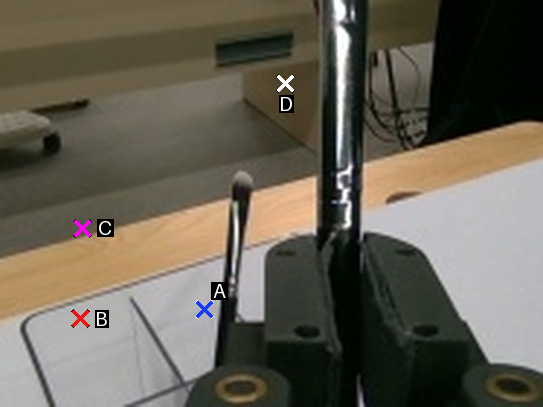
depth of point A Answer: 0.38 metres.
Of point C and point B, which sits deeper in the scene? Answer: Point C.
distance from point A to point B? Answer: 0.15 metres.
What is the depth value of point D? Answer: 2.01 metres.
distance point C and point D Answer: 0.80 metres.
